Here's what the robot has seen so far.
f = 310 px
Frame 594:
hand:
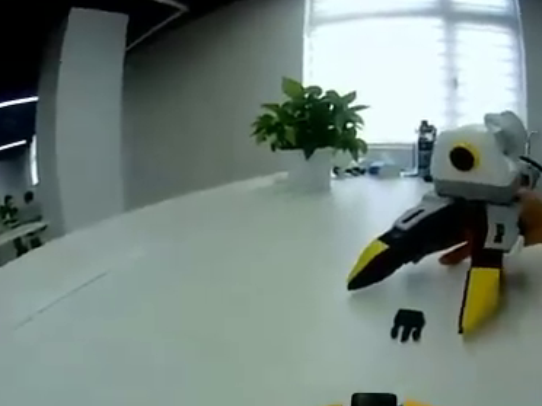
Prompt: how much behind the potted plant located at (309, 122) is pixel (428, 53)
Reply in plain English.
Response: 101 cm more distance.

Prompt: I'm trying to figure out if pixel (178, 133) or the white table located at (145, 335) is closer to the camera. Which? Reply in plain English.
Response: The white table located at (145, 335) is closer to the camera.

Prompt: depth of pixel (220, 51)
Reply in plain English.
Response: I'd estimate 267 cm.

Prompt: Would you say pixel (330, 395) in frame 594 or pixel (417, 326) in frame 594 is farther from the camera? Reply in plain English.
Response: Pixel (417, 326) in frame 594 is further away.

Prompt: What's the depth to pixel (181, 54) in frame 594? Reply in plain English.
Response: 289 cm, roughly.

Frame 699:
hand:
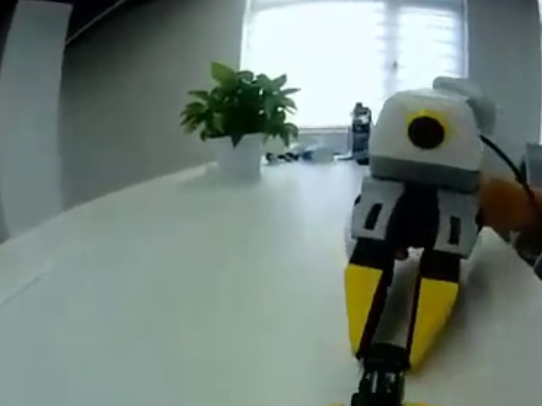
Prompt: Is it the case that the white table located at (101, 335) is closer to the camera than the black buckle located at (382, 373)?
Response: no

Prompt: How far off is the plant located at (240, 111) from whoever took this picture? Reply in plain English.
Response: Roughly 90 cm from the viewpoint.

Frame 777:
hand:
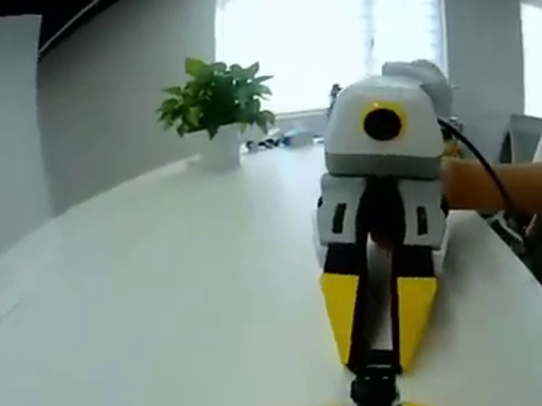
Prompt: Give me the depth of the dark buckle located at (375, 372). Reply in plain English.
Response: 12 cm from the camera.

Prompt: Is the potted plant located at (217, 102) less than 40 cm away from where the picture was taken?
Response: no

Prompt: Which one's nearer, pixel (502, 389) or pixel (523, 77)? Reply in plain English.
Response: Closer: pixel (502, 389)

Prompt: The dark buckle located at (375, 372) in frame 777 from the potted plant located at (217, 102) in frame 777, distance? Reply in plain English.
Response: Estimated: 87 cm.

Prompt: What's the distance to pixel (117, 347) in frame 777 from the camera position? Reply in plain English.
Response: Estimated at 18 cm.

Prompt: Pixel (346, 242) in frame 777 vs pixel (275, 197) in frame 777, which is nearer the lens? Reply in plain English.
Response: pixel (346, 242) in frame 777

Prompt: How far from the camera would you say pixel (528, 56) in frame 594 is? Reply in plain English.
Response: About 149 cm.

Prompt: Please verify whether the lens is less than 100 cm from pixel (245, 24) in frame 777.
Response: no

